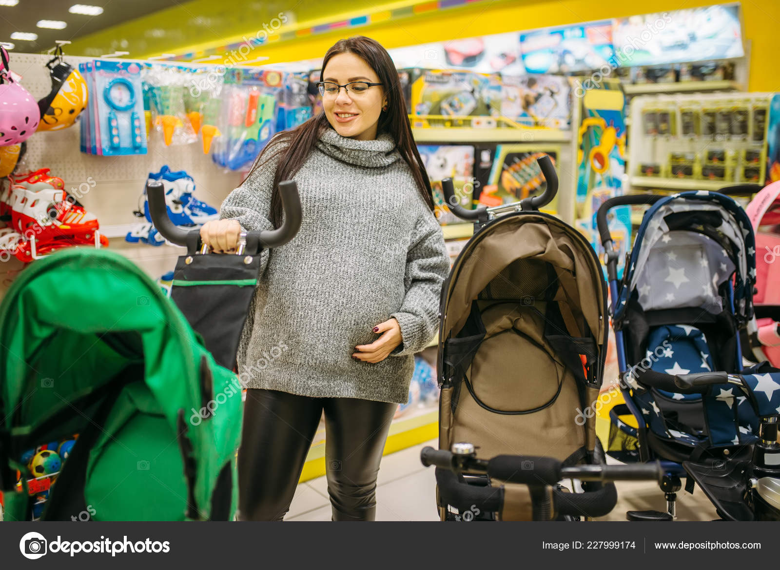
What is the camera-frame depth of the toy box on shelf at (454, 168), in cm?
294.7
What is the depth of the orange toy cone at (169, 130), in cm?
234.4
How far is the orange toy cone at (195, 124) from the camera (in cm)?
241.0
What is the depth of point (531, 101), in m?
3.189
